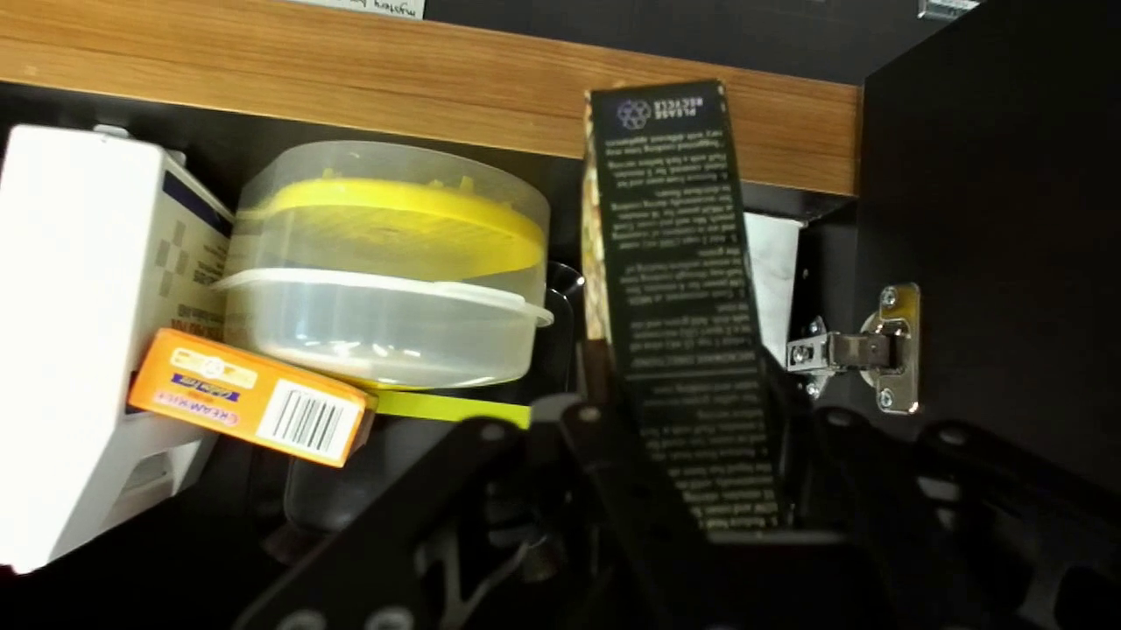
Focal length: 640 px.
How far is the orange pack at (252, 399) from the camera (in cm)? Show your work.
Actual size ≈ 3.9 cm
Opposite edges: (241, 437), (265, 359)
Size in the image = √((265 − 241)² + (437 − 359)²) = 82 px
Distance = focal length × actual size ÷ size in the image = 640 × 3.9 ÷ 82 = 30.4 cm
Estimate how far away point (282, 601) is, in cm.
8.0
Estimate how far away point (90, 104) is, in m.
0.294
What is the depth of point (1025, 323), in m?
0.206
